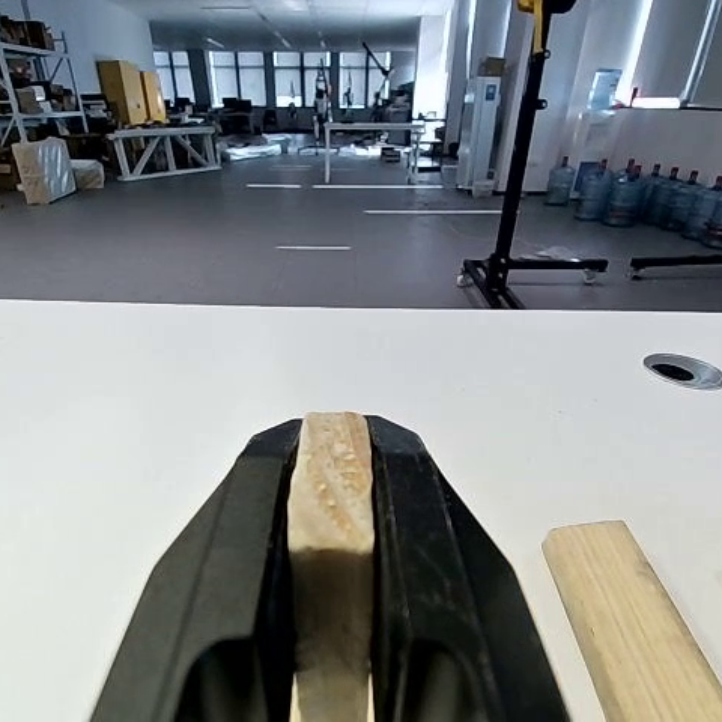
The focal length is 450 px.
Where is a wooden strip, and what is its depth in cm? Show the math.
Pixel: (650, 670)
Edge pixels: (584, 658), (674, 609)
Span in the image = √((674 - 584)² + (658 - 609)²) = 102 px
True span ≈ 3.5 cm
Distance from the camera = focal length × true span / span in the image = 450 × 3.5 / 102 = 15.4 cm
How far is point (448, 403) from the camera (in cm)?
30.4
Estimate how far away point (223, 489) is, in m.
0.07
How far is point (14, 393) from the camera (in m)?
0.32
